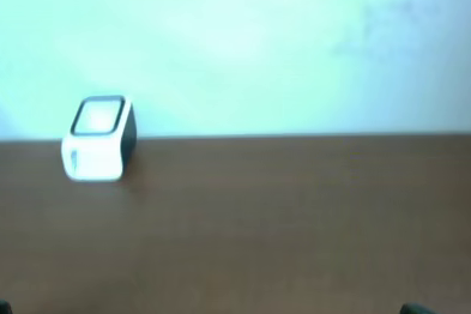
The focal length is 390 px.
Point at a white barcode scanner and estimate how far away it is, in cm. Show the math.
Location: (101, 138)
Endpoints: (64, 138), (136, 138)
Size in the image = 136 - 64 = 72 px
True size: about 10.9 cm
Depth = focal length * true size / size in the image = 390 * 10.9 / 72 = 59.0 cm
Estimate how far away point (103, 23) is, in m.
0.59
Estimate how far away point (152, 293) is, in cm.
38.3
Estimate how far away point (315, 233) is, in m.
0.44
